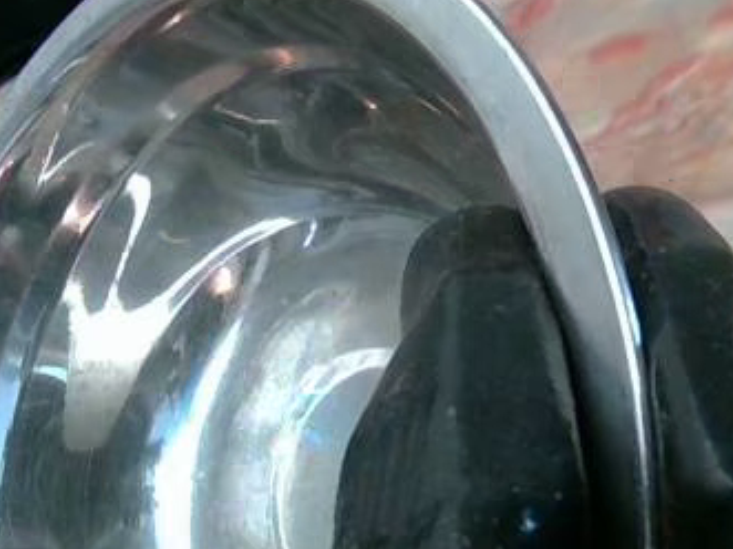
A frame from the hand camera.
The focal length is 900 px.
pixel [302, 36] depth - 4.6 inches.
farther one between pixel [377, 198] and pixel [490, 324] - Pixel [377, 198].
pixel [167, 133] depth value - 5.7 inches.
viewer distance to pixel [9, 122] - 5.6 inches.
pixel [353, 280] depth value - 5.5 inches.
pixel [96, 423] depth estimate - 6.2 inches.
